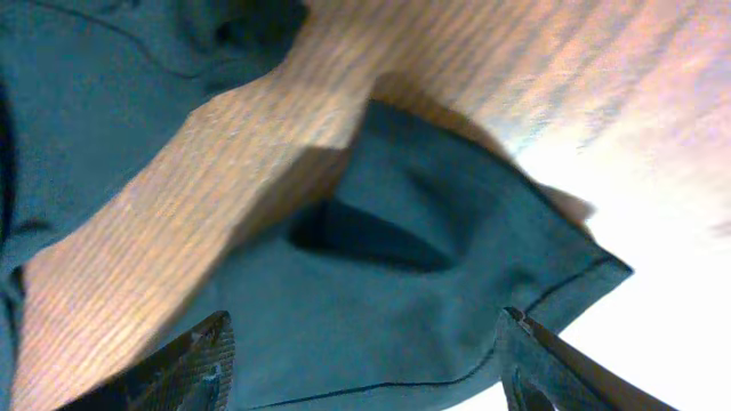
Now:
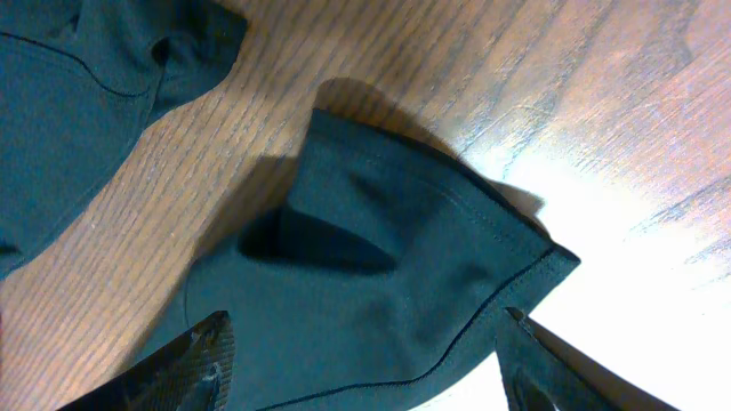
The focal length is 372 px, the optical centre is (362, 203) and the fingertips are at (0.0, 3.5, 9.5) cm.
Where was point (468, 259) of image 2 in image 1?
[517, 262]
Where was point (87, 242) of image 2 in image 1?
[120, 224]
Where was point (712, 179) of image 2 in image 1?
out of view
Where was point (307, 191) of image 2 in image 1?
[358, 184]
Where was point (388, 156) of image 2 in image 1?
[445, 154]
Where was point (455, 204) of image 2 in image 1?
[507, 207]
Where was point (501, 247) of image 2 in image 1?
[552, 252]
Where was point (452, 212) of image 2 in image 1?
[504, 215]
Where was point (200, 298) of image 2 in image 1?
[235, 286]
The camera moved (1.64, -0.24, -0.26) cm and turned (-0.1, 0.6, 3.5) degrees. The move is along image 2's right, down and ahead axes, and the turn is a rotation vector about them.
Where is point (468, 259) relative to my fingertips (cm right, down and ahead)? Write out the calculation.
Match in image 1: (517, 262)
Lens distortion: small
Without the rotation = (517, 262) rotated by (0.1, -0.6, -3.5) degrees = (516, 252)
Disparity in x = 516 - 468 = 48 px
Pixels from centre = 516 - 362 = 154 px
Depth = (focal length × move right - pixels from centre × move ahead) / disparity = (372 × 1.64 - 154 × (-0.26)) / 48 = (610.08 - (-40.04)) / 48 = 650.12 / 48 = 13.5 cm
Right of the camera = (x - centre x) × depth / focal length = (468 - 362) × 13.5 / 372 = 3.8 cm
Down from the camera = (y - centre y) × depth / focal length = (259 - 203) × 13.5 / 372 = 2.0 cm
Offset = (right, down, depth) - fingertips = (3.8, 2.0, 13.5) - (0.0, 3.5, 9.5) = (3.8, -1.5, 4.0) cm
Between the fingers? no
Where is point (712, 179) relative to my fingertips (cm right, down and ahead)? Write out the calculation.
Match in image 1: out of view, so can't triangulate
Depth ≈ 13.0 cm
Right of the camera ≈ 12.4 cm
Down from the camera ≈ -0.9 cm
Offset = (right, down, depth) - fingertips = (12.4, -0.9, 13.0) - (0.0, 3.5, 9.5) = (12.4, -4.4, 3.5) cm
Between the fingers? no
